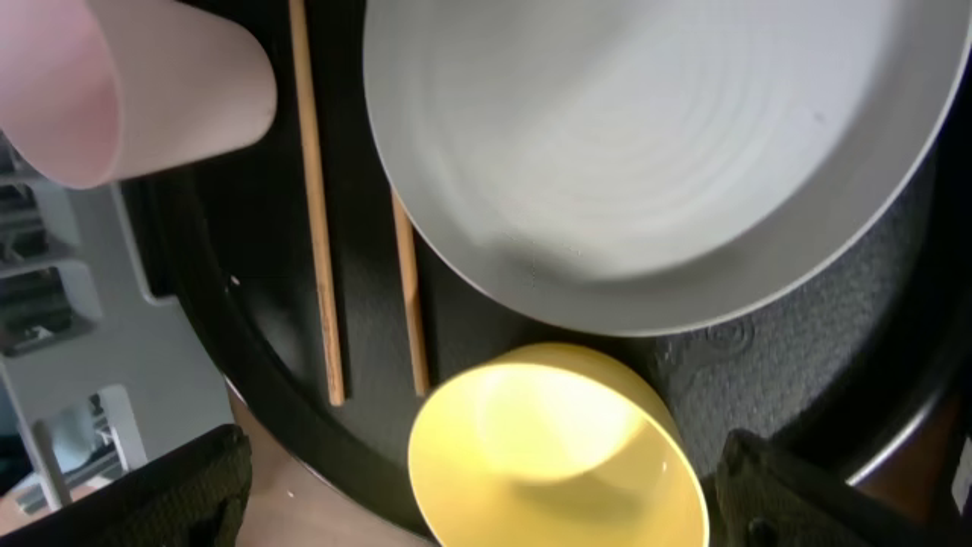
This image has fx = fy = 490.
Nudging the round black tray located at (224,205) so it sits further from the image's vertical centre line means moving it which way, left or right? Left.
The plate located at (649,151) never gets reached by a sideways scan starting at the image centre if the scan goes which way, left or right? Left.
